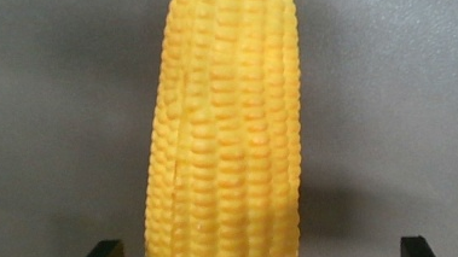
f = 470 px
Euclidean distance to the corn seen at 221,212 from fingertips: 4.6 centimeters
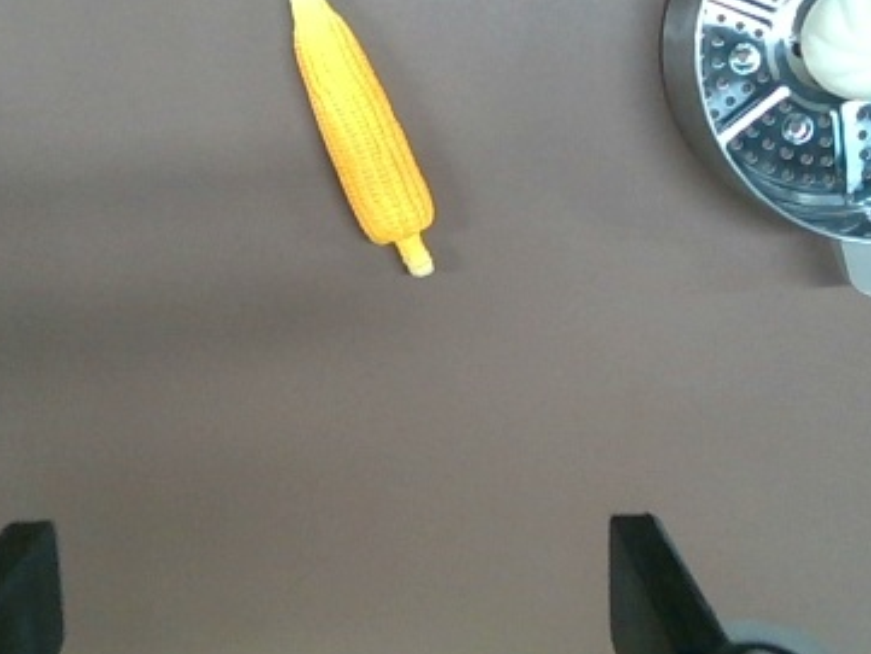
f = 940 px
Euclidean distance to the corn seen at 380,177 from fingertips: 43.7 centimeters
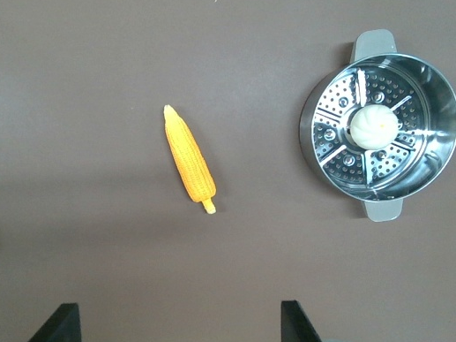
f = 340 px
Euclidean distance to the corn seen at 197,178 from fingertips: 43.8 centimeters
